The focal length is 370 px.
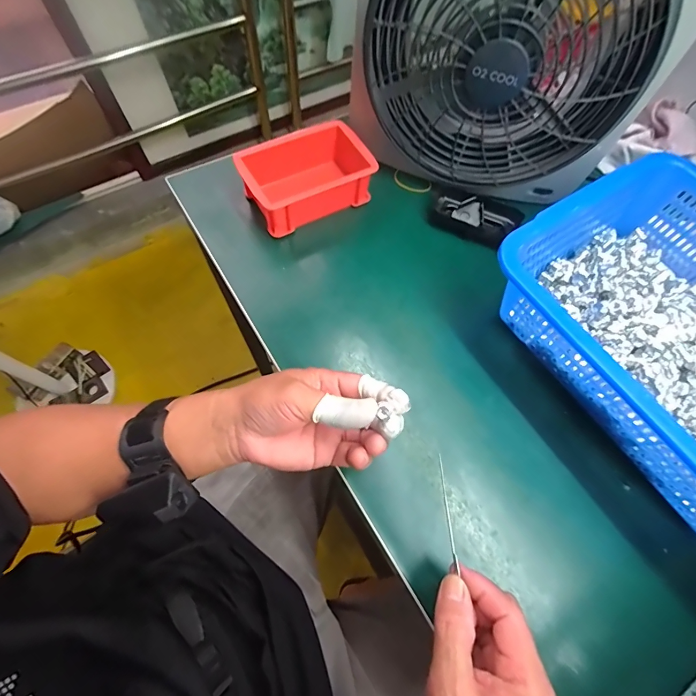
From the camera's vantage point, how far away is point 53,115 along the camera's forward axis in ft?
3.498

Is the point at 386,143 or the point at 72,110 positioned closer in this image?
the point at 386,143

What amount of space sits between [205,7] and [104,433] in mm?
1296

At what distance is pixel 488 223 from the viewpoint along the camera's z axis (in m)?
0.467

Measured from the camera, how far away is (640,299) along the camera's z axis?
0.350 meters

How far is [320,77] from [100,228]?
99.0cm

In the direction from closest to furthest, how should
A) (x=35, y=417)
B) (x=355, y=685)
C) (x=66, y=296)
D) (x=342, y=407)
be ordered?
(x=342, y=407), (x=35, y=417), (x=355, y=685), (x=66, y=296)

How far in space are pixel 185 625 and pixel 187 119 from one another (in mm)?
1421

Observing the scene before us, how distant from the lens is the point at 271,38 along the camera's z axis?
1.237 metres

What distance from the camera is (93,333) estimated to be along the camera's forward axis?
1.488m

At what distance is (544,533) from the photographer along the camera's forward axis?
13.00 inches

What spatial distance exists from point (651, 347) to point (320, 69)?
152.7cm

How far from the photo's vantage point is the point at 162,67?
1.076 meters

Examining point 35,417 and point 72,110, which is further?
point 72,110

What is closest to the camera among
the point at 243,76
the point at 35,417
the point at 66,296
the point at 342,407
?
the point at 342,407

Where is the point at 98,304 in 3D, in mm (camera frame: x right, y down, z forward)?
(-979, -171, 1454)

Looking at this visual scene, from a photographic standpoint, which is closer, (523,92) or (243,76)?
(523,92)

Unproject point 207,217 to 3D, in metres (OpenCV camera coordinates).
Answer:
(-0.172, -0.159, 0.454)

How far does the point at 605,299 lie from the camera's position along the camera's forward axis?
0.369 meters

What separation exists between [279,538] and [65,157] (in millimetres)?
1314

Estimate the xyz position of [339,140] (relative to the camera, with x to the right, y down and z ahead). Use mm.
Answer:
(-12, -271, 484)

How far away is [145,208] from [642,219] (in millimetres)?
1460

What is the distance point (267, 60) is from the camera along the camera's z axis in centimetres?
128.5
